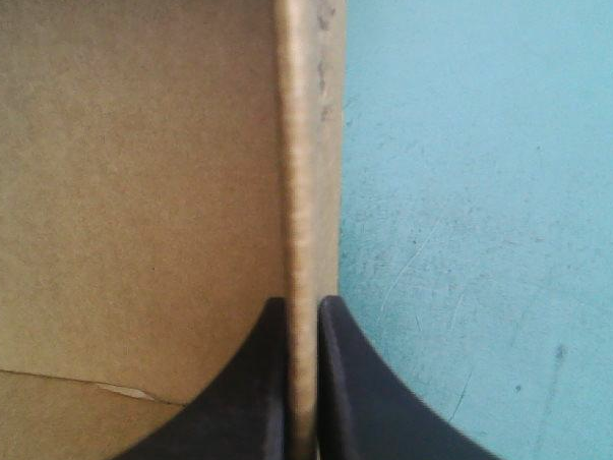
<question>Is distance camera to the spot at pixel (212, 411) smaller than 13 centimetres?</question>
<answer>yes</answer>
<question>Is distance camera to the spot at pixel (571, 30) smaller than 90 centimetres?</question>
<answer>yes</answer>
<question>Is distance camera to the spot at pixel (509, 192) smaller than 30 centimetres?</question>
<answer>no</answer>
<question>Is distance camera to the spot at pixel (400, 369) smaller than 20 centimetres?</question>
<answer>no</answer>
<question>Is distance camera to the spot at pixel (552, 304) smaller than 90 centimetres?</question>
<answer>yes</answer>
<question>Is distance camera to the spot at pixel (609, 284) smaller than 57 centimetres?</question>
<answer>yes</answer>
